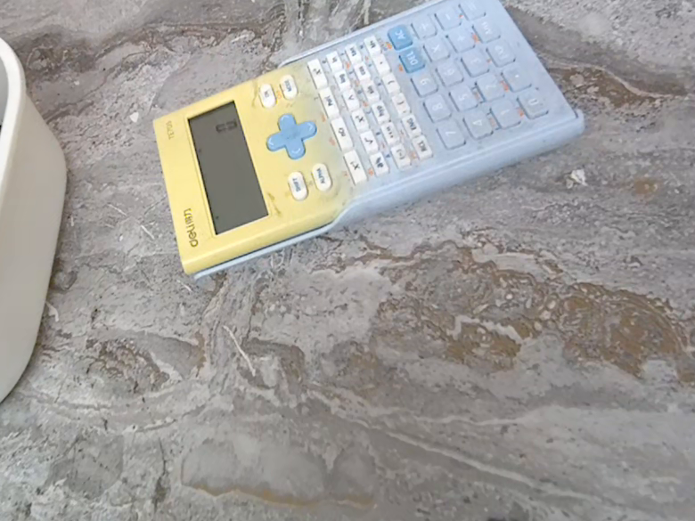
estimated depth of the point at (170, 404) (millimetres):
233
sensor-to-storage box at (15, 240) distance (millimetres):
216
the point at (274, 313) range from camera (millimetres):
244
viewer distance to the point at (126, 102) (millimetres):
294
d(the point at (261, 87), the point at (671, 450)) (millimetres):
195
the point at (170, 404) → the point at (274, 313) length (millimetres):
54
camera-to-point at (261, 87) distance (millimetres):
265
sensor-to-point at (68, 320) distance (millimetres):
250
